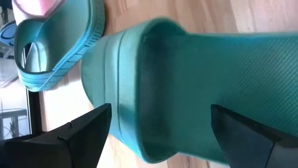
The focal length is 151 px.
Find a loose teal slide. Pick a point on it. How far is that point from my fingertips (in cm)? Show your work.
Where the fingertips would meet: pixel (164, 111), depth ~ 11.0 cm
Loose teal slide: pixel (187, 88), depth ~ 11.8 cm
Ahead = object depth - fingertip depth = 11.8 - 11.0 = 0.8 cm
Right of the fingertips ~ 1.9 cm
Down from the fingertips ~ -1.6 cm
Distance = sqrt(ahead**2 + right**2 + down**2) = sqrt(0.8**2 + 1.9**2 + (-1.6)**2) = 2.6 cm
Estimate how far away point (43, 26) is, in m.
0.276
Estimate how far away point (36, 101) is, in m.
0.342
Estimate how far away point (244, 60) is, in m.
0.096
